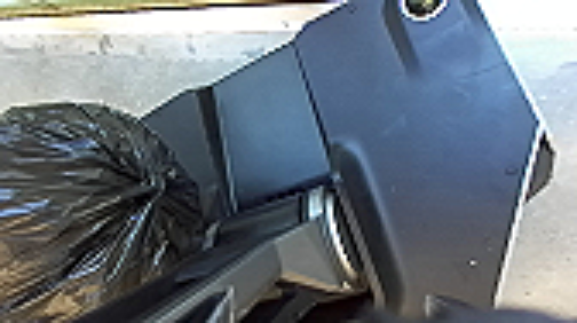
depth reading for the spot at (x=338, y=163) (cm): 41
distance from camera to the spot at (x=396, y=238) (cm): 37
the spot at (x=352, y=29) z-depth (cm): 43
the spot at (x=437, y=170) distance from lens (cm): 36
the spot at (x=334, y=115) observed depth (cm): 43
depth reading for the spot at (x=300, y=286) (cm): 29
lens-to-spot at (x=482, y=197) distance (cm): 34
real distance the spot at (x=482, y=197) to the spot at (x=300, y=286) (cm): 22
